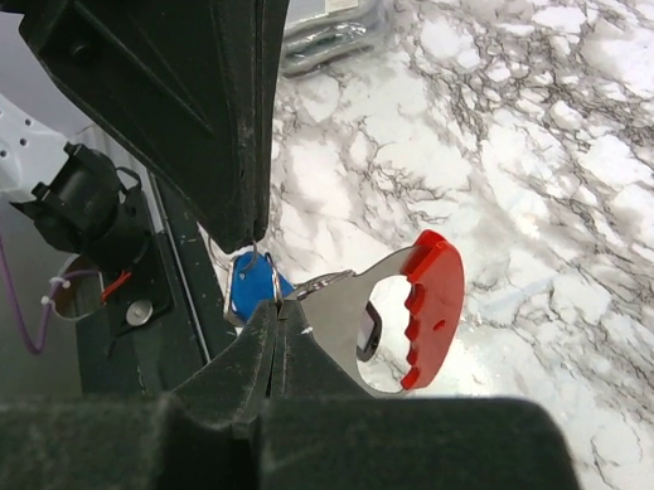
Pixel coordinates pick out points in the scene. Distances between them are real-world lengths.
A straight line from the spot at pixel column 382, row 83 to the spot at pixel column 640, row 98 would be 255 millimeters long.
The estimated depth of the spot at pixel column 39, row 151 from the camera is 401 millimeters.
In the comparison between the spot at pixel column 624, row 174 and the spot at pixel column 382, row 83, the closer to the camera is the spot at pixel column 624, row 174.
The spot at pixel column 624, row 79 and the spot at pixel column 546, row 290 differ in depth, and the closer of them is the spot at pixel column 546, row 290.
